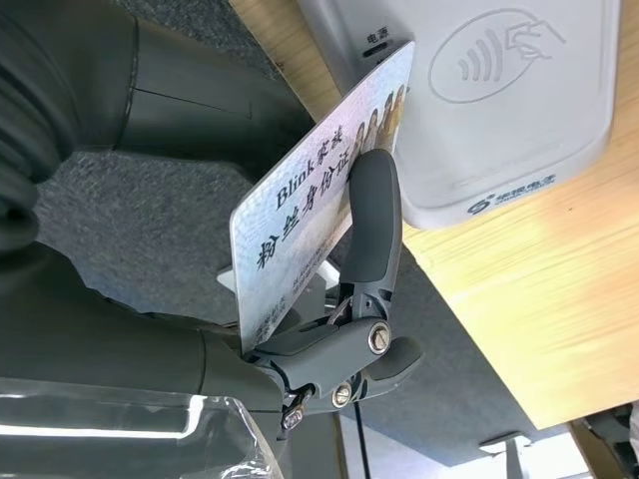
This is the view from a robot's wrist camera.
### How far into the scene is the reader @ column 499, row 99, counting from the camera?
14 cm

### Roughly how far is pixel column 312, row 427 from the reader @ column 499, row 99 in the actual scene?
104 cm

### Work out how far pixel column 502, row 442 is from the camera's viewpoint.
303 cm

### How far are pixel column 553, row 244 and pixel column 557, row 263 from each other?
2 cm

